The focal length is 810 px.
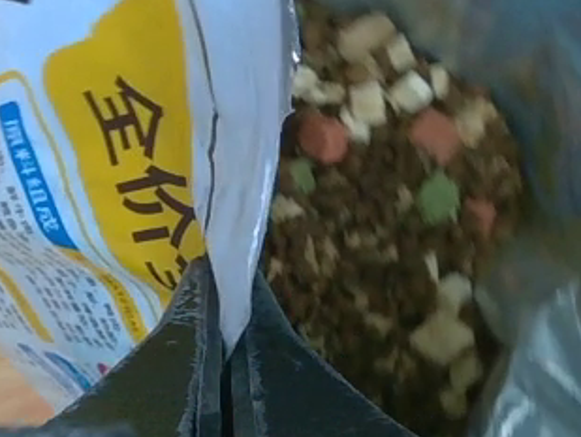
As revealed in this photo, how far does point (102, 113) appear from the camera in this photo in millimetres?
172

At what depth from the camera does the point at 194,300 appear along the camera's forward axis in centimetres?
12.5

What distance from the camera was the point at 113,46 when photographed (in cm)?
16.4

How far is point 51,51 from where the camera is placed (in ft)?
0.57

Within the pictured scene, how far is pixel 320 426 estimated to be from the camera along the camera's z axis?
0.09 metres

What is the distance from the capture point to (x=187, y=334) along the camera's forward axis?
0.366 feet

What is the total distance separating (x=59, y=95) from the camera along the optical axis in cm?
17.7

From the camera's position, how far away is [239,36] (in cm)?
12.1

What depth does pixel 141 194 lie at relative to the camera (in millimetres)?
174
